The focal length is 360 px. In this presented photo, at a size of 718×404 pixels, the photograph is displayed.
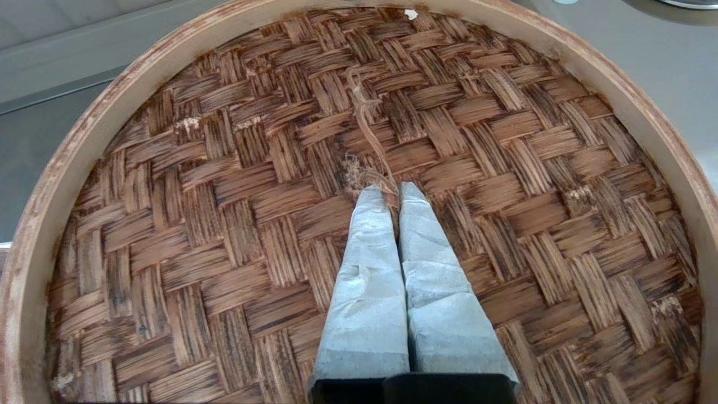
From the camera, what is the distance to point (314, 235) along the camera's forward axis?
15.2 cm

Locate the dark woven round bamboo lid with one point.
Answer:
(225, 235)
